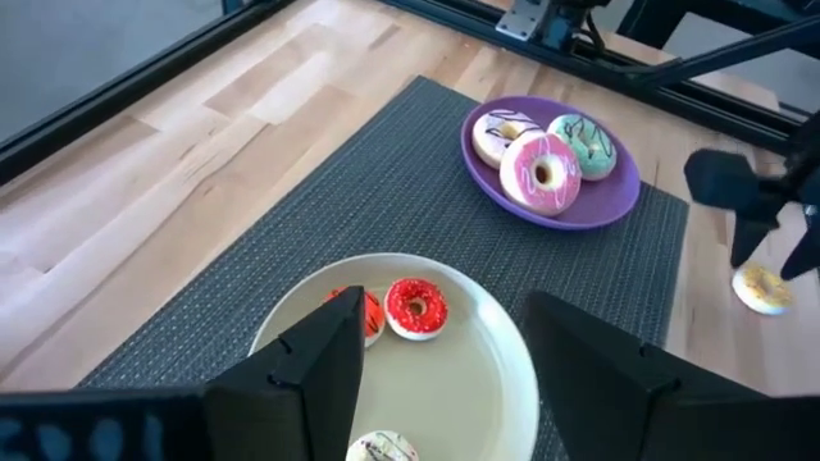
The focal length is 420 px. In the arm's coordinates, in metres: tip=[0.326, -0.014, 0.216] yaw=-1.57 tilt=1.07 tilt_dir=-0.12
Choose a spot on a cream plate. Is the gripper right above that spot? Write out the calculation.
Cream plate: pixel (493, 384)
Going straight down, the gripper lands: below the picture
Error right in the picture ≈ 0.096 m
Error up in the picture ≈ 0.063 m
Picture right, in the arm's axes = (cos(yaw), sin(yaw)) = (cos(-1.57), sin(-1.57)) = (0.001, -1.000)
Picture up, in the arm's axes = (-sin(yaw), cos(yaw)) = (1.000, 0.001)
Move = error right * picture right + error up * picture up = 0.096 * (0.001, -1.000) + 0.063 * (1.000, 0.001) = (0.063, -0.096) m
New position = tip + move = (0.326, -0.014) + (0.063, -0.096) = (0.389, -0.110) m
Length of the move = sqrt(0.063^2 + (-0.096)^2) = 0.115 m
Lined up (within 0.02 m)? 0.115 >= 0.02, so no
